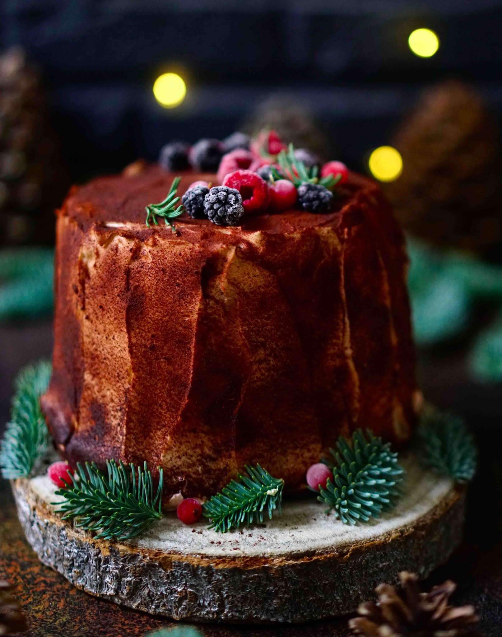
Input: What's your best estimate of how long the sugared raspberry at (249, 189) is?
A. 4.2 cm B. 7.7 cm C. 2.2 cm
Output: C. 2.2 cm
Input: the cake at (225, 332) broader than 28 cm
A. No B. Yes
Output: A. No
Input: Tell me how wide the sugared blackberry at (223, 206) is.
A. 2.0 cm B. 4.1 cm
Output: A. 2.0 cm
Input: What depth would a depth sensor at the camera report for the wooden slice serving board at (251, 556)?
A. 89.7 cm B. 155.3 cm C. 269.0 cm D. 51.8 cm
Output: D. 51.8 cm
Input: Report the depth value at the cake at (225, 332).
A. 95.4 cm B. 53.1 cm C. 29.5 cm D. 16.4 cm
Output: B. 53.1 cm
